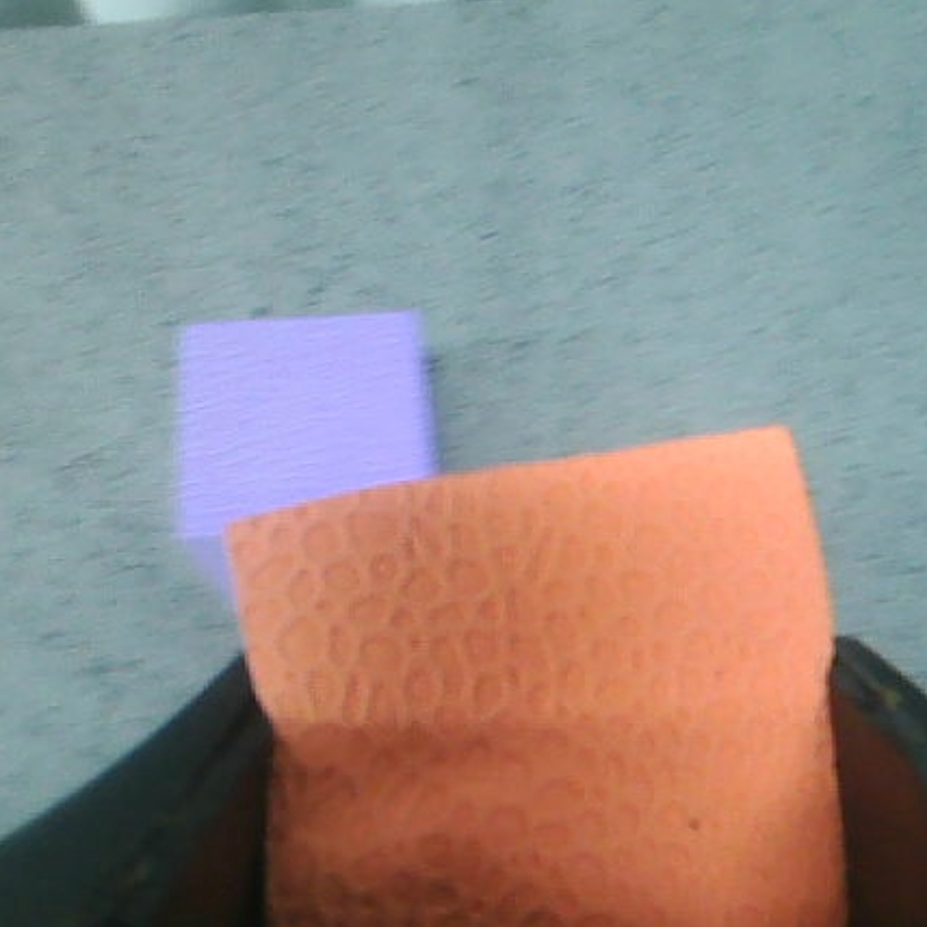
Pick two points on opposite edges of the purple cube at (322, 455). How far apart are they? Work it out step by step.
Real size ≈ 6.1 cm
Edge pixels: (181, 464), (434, 449)
Apparent size = √((434 − 181)² + (464 − 449)²) = 253 px
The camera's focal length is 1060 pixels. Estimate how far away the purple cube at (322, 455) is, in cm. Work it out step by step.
Depth = focal length × real size / apparent size = 1060 × 6.1 / 253 = 25.6 cm
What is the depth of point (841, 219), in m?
0.37
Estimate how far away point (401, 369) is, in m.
0.27
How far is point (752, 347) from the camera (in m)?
0.35
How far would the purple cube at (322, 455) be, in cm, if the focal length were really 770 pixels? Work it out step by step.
Depth = focal length × real size / apparent size = 770 × 6.1 / 253 = 18.6 cm
